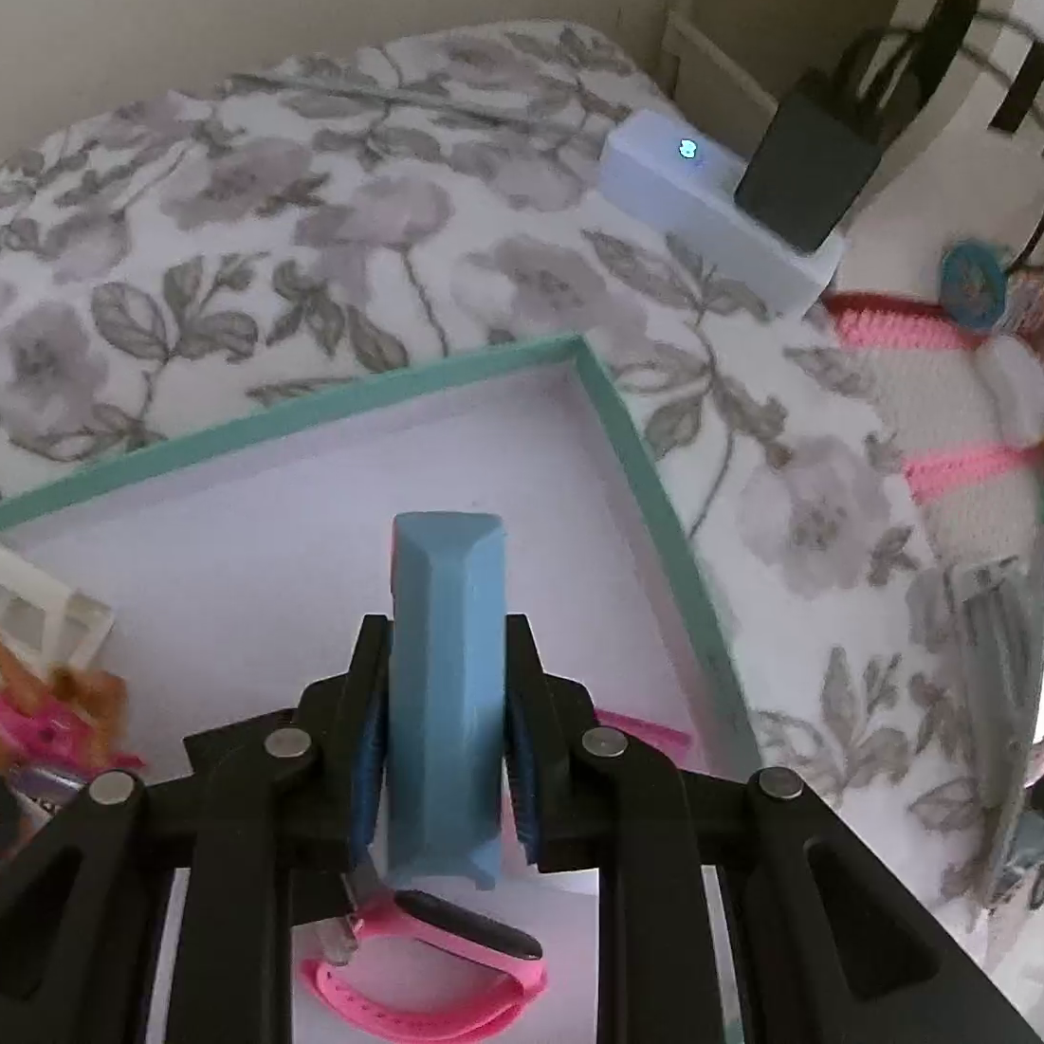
> Confirm or deny: the blue block near <450, 558> is wider than 4.6 centimetres.
A: Yes B: No
B
> Taking depth into account, what's the distance between the blue block near <450, 558> and the white block near <671, 176>?
A: 11 centimetres B: 20 centimetres
B
> How far does the white block near <671, 176> lie from the point of view of this shot?
A: 21 centimetres B: 5 centimetres C: 11 centimetres D: 3 centimetres
A
> From the camera, how far is the blue block near <450, 558>?
A: 10 centimetres B: 6 centimetres C: 3 centimetres D: 4 centimetres
A
